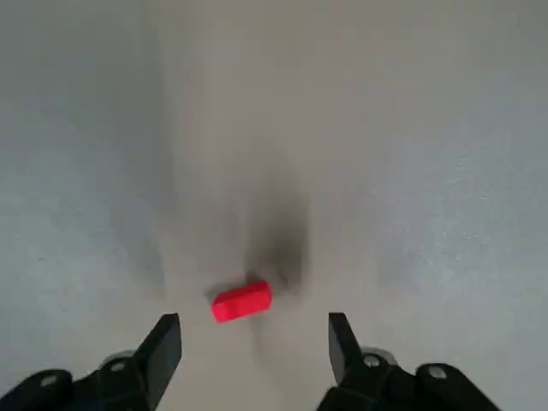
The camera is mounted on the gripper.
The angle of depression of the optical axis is 78°.
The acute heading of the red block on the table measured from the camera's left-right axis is 17°.
